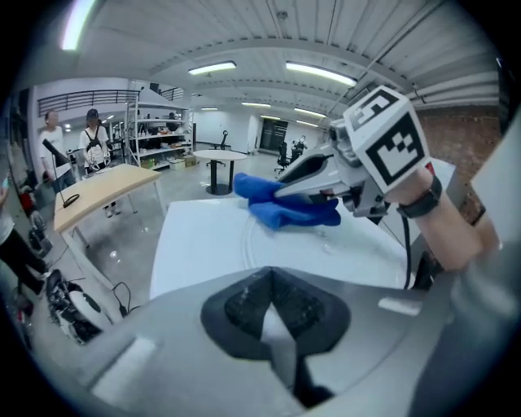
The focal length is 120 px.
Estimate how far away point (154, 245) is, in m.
1.08
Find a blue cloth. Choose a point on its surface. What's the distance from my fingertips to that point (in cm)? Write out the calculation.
Where the fingertips would meet: pixel (273, 262), depth ≈ 11.0 cm
Blue cloth: pixel (278, 213), depth ≈ 16.5 cm
Forward = object depth - fingertip depth = 16.5 - 11.0 = 5.5 cm
Right of the fingertips ≈ 0.9 cm
Down from the fingertips ≈ -4.4 cm
Distance = sqrt(forward^2 + right^2 + down^2) = sqrt(5.5^2 + 0.9^2 + (-4.4)^2) = 7.1 cm
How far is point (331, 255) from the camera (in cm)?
14.4
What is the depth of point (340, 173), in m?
0.12
